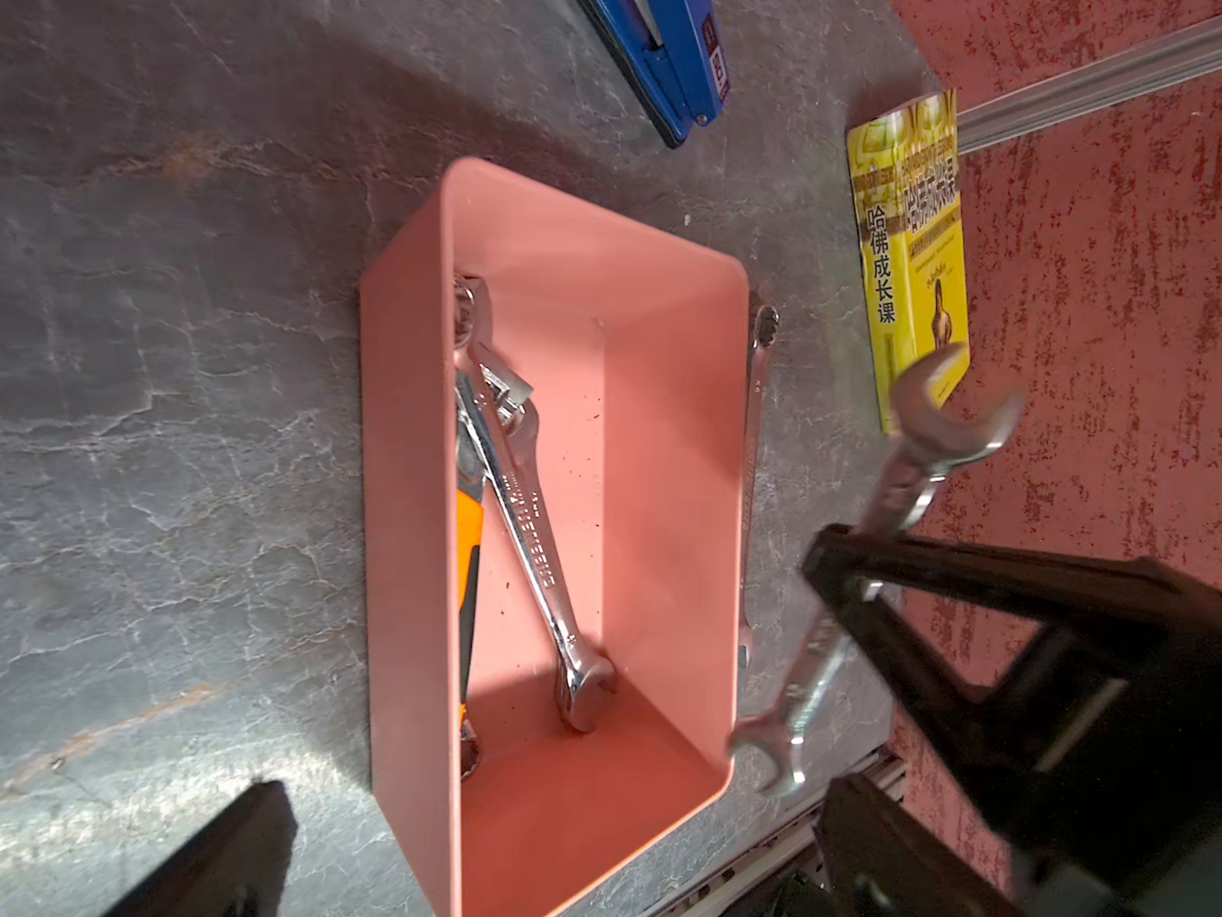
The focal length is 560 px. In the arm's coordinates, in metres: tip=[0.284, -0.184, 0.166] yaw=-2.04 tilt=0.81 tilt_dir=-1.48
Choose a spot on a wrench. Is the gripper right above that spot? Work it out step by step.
Wrench: pixel (500, 417)
Going straight down, the gripper lands at: (286, 607)
Error right in the picture ≈ 0.088 m
Error up in the picture ≈ 0.069 m
Picture right, in the arm's axes = (cos(yaw), sin(yaw)) = (cos(-2.04), sin(-2.04)) = (-0.452, -0.892)
Picture up, in the arm's axes = (-sin(yaw), cos(yaw)) = (0.892, -0.452)
Move = error right · picture right + error up · picture up = 0.088 · (-0.452, -0.892) + 0.069 · (0.892, -0.452) = (0.022, -0.110) m
Target = tip + move = (0.284, -0.184) + (0.022, -0.110) = (0.306, -0.294) m
Distance to move = √(0.022² + (-0.110)²) = 0.112 m
Lined up (within 0.02 m)? 0.112 ≥ 0.02, so no
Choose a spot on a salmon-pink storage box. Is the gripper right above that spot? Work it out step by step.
Salmon-pink storage box: pixel (621, 306)
Going straight down, the gripper lands at: (286, 607)
Error right in the picture ≈ 0.162 m
Error up in the picture ≈ 0.126 m
Picture right, in the arm's axes = (cos(yaw), sin(yaw)) = (cos(-2.04), sin(-2.04)) = (-0.452, -0.892)
Picture up, in the arm's axes = (-sin(yaw), cos(yaw)) = (0.892, -0.452)
Move = error right · picture right + error up · picture up = 0.162 · (-0.452, -0.892) + 0.126 · (0.892, -0.452) = (0.039, -0.201) m
Target = tip + move = (0.284, -0.184) + (0.039, -0.201) = (0.323, -0.385) m
Distance to move = √(0.039² + (-0.201)²) = 0.205 m
Lined up (within 0.02 m)? 0.205 ≥ 0.02, so no
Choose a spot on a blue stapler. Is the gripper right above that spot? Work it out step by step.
Blue stapler: pixel (659, 35)
Going straight down, the gripper lands at: (286, 607)
Error right in the picture ≈ 0.185 m
Error up in the picture ≈ 0.259 m
Picture right, in the arm's axes = (cos(yaw), sin(yaw)) = (cos(-2.04), sin(-2.04)) = (-0.452, -0.892)
Picture up, in the arm's axes = (-sin(yaw), cos(yaw)) = (0.892, -0.452)
Move = error right · picture right + error up · picture up = 0.185 · (-0.452, -0.892) + 0.259 · (0.892, -0.452) = (0.147, -0.282) m
Target = tip + move = (0.284, -0.184) + (0.147, -0.282) = (0.431, -0.466) m
Distance to move = √(0.147² + (-0.282)²) = 0.318 m
Lined up (within 0.02 m)? 0.318 ≥ 0.02, so no
